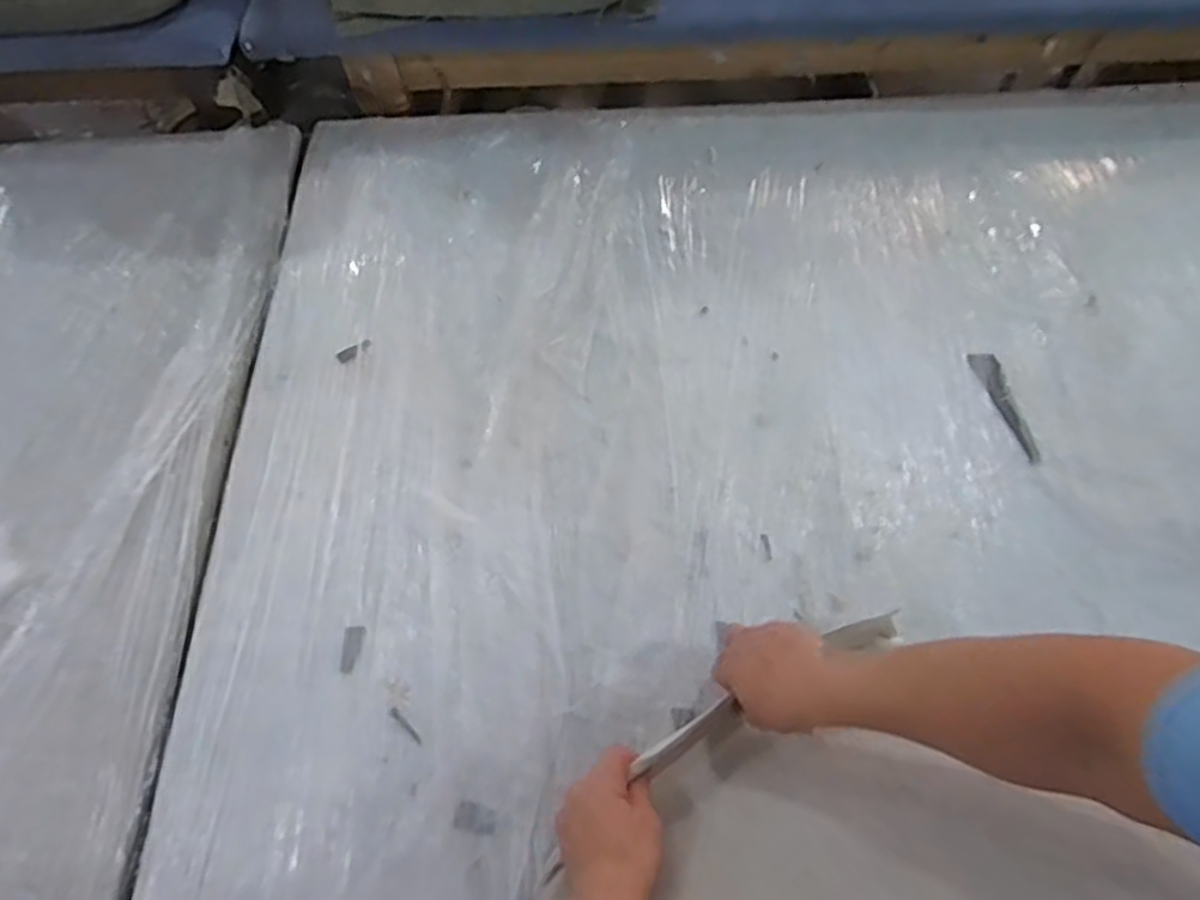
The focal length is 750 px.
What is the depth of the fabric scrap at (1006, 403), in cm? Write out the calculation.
Endpoints: (971, 353), (1039, 461)
Real size ≈ 15.5 cm
Apparent size = √((1039 - 971)² + (461 - 353)²) = 128 px
Depth = focal length × real size / apparent size = 750 × 15.5 / 128 = 90.8 cm
